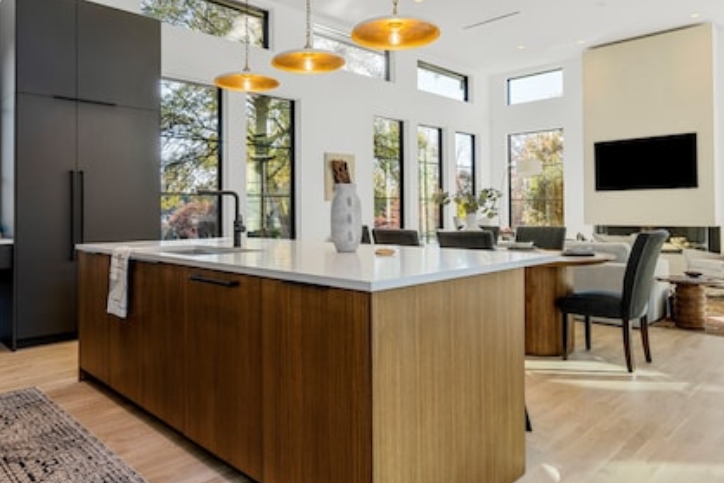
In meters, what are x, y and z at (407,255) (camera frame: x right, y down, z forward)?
(0.19, 0.05, 2.19)

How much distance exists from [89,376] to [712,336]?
476 cm

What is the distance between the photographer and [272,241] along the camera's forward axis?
331 centimetres

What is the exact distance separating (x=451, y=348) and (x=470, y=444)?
0.37 meters

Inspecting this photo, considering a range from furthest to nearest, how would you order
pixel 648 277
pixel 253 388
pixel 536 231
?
pixel 536 231 → pixel 648 277 → pixel 253 388

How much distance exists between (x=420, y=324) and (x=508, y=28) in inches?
268

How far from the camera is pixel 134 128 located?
14.8 feet

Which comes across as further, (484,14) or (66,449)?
(484,14)

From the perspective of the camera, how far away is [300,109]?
652 centimetres

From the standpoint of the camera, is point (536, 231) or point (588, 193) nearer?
point (536, 231)

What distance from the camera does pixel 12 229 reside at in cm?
390

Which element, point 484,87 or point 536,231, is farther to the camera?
point 484,87

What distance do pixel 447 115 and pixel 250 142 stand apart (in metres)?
4.11

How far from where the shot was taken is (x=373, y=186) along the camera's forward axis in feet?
25.2

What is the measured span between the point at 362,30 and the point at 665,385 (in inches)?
109

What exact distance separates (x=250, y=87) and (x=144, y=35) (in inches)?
72.2

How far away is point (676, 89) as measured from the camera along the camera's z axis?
752cm

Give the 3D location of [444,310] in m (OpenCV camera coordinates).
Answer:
(0.27, 0.22, 1.76)

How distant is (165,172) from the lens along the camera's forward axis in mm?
5294

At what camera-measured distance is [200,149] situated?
5588 millimetres

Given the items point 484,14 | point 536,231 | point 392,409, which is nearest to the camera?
point 392,409

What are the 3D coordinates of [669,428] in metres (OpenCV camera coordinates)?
(1.49, 0.90, 2.68)

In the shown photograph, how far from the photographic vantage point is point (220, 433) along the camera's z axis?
7.01 ft
